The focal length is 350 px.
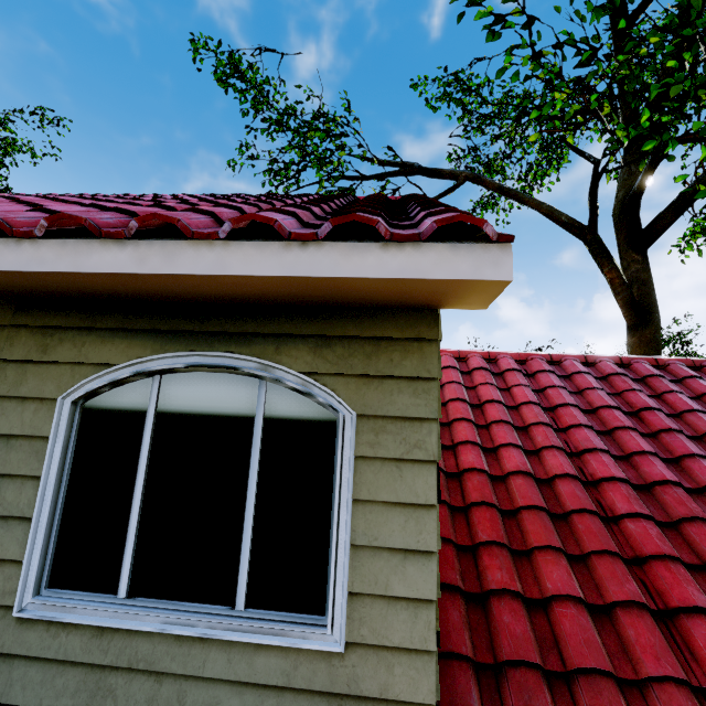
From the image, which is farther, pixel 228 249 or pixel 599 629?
pixel 599 629

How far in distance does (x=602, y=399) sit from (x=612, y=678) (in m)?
3.45

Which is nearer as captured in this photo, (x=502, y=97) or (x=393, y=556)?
(x=393, y=556)

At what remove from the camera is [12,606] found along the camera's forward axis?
7.06 ft

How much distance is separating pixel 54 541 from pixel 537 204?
15216mm

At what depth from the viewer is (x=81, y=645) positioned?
207 centimetres

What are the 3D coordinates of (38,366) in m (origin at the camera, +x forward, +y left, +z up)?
(2.44, 2.18, -0.10)

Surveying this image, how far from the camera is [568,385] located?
5496 mm

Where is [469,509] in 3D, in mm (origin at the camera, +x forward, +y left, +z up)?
(3701, -1220, -1637)

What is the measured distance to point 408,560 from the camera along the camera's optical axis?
6.66 feet

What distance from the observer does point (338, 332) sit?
7.59 feet

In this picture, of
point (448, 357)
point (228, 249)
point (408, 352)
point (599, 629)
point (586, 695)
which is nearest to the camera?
point (228, 249)

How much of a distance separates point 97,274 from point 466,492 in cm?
381

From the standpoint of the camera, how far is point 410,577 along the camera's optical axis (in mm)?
2008

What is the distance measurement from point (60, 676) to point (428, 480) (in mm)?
2427

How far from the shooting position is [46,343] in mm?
2467

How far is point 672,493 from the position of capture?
3764mm

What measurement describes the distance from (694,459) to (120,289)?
238 inches

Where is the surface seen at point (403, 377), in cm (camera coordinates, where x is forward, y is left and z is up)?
(224, -32, -16)

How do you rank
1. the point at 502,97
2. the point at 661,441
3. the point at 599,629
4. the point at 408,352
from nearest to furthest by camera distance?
the point at 408,352 → the point at 599,629 → the point at 661,441 → the point at 502,97

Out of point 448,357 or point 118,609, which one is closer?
point 118,609

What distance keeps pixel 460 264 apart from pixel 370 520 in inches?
60.7

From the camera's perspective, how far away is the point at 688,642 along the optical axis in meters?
2.73
